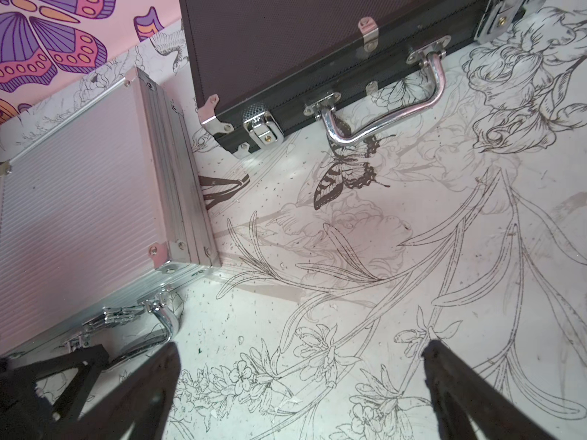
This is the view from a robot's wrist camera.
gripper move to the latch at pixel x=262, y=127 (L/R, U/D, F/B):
3.7 cm to the left, then 5.6 cm up, then 16.8 cm forward.
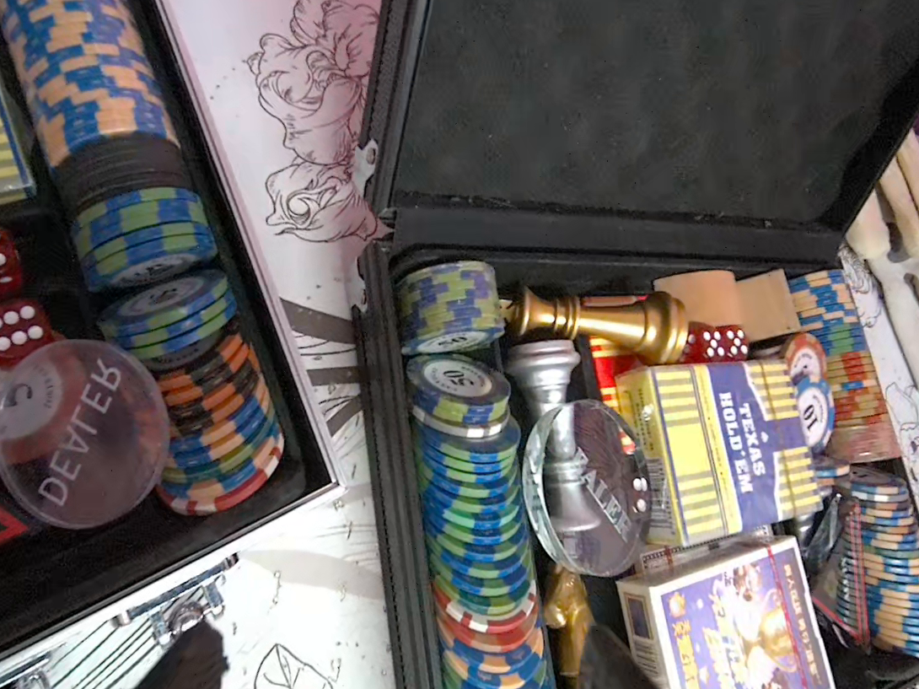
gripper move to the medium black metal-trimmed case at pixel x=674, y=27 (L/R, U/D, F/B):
10.2 cm to the right, then 8.9 cm up, then 17.7 cm forward.
